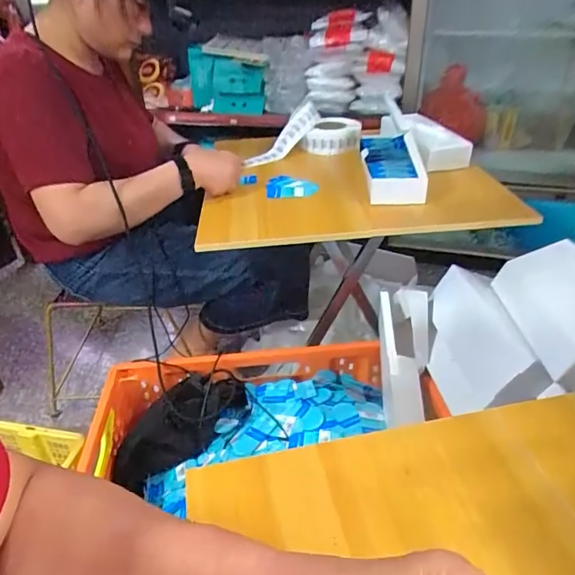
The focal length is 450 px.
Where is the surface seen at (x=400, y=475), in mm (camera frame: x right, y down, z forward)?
(99, 165, 397)

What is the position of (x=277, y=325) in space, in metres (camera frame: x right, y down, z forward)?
(-0.027, 0.100, 1.193)

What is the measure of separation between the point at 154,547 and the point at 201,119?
1.677m

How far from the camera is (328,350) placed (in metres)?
0.886

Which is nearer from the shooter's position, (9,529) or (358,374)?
(9,529)

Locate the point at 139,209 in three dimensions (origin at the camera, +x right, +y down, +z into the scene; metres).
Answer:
(-0.285, -0.150, 0.871)

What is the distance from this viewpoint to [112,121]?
2.994ft

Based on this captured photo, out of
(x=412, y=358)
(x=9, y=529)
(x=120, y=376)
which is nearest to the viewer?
(x=9, y=529)

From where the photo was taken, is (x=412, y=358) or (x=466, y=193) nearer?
(x=412, y=358)

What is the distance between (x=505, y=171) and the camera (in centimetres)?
132.5

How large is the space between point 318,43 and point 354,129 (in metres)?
0.667

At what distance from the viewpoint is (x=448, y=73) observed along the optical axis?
4.700ft

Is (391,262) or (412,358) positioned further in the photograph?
(391,262)

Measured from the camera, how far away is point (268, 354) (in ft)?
2.903

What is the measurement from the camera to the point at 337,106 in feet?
5.331

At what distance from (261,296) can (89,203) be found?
0.364 meters

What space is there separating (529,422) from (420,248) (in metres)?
1.154

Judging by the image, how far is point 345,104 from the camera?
1.595 metres

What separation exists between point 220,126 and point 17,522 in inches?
63.10

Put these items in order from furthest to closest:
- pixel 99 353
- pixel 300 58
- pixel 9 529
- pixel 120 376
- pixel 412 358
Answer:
pixel 300 58, pixel 99 353, pixel 120 376, pixel 412 358, pixel 9 529

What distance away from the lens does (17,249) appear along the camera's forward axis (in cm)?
173.3

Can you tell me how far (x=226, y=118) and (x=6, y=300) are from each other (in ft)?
3.254

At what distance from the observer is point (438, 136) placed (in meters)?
1.158
